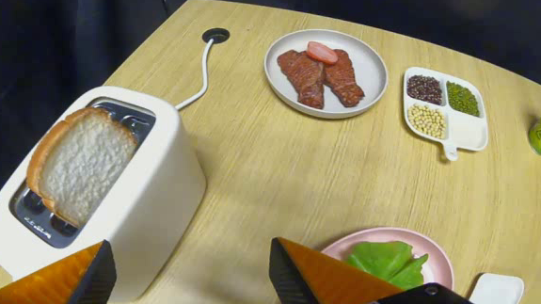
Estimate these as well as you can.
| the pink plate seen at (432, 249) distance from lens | 12.1 inches |
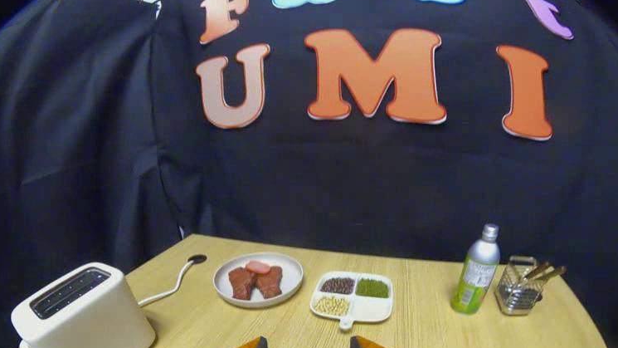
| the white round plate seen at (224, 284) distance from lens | 21.6 inches |
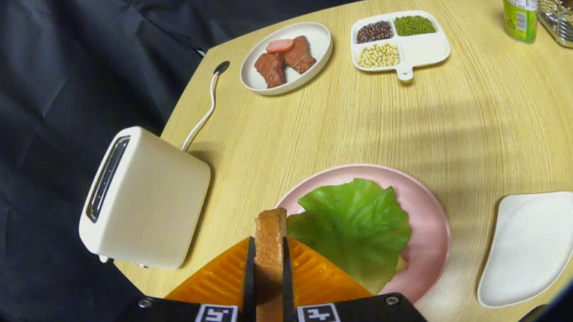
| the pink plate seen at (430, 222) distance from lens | 7.8 inches |
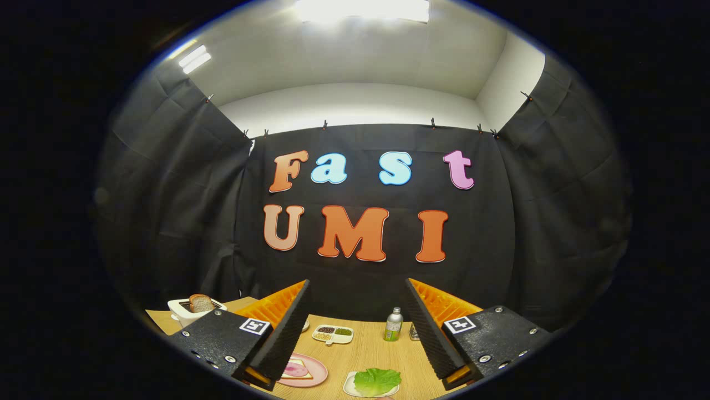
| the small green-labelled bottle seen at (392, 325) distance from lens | 21.2 inches |
